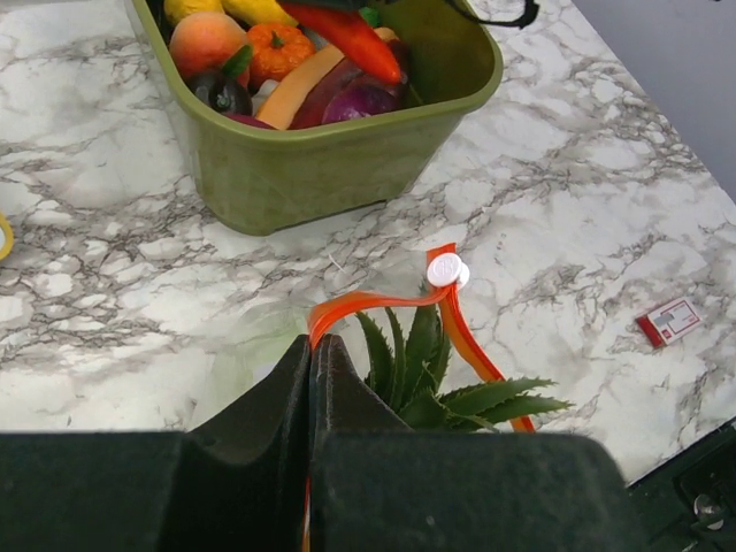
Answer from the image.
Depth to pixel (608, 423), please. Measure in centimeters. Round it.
50 cm

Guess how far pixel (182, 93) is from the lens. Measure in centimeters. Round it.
32 cm

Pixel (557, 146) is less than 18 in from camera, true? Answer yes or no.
no

